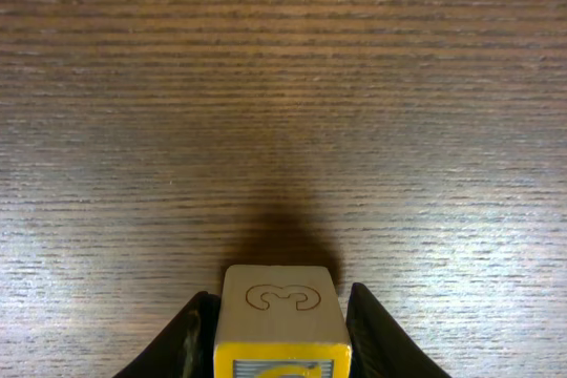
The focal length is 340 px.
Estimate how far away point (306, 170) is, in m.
0.090
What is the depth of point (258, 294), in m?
0.087
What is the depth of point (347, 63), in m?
0.081
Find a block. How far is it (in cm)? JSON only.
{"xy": [281, 339], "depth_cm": 7.3}
